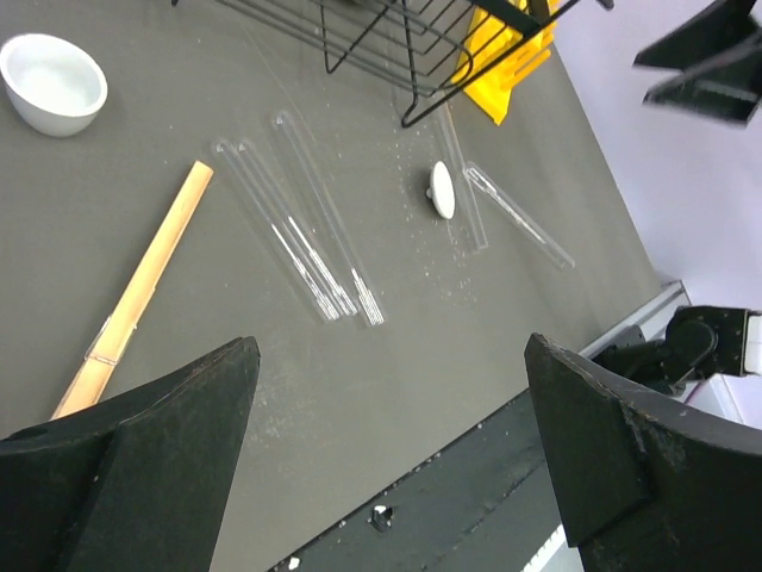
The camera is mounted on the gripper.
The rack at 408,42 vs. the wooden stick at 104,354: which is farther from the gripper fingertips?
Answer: the rack
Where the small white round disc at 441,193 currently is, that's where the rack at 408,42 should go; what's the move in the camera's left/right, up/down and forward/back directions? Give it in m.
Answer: 0.027m right; 0.170m down; 0.055m back
